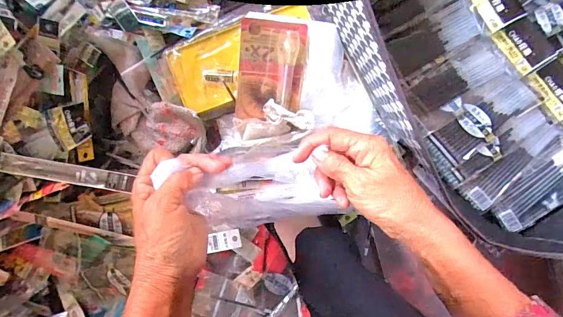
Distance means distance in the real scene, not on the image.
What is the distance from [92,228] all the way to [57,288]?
127 mm

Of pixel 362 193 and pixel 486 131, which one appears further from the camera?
pixel 486 131

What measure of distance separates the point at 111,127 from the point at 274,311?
369 millimetres

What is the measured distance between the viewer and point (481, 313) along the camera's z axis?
245mm

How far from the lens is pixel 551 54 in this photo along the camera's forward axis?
39.3 cm

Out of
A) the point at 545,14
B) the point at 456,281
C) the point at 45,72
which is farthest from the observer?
the point at 45,72

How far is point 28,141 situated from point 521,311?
582mm

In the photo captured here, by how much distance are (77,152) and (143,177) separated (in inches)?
10.10

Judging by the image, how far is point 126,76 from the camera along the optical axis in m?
0.479

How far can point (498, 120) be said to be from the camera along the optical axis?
40.6cm

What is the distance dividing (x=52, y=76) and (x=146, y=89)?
11.8 cm

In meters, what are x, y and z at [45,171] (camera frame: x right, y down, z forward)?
(-0.319, 0.018, 0.457)

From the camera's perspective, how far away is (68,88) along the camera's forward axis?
1.594 ft

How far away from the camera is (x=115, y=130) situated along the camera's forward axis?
0.507 meters

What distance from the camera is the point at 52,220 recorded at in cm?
45.8

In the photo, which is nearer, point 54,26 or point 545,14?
point 545,14

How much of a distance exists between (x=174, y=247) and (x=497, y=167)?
379 millimetres

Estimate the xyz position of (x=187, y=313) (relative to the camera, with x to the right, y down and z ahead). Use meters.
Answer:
(-0.078, 0.129, 0.280)

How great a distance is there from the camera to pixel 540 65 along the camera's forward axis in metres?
0.396

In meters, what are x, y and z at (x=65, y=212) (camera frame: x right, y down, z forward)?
(-0.303, 0.076, 0.474)

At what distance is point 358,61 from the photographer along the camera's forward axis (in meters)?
0.453

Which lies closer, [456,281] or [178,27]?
[456,281]

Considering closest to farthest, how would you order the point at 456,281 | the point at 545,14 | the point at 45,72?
1. the point at 456,281
2. the point at 545,14
3. the point at 45,72
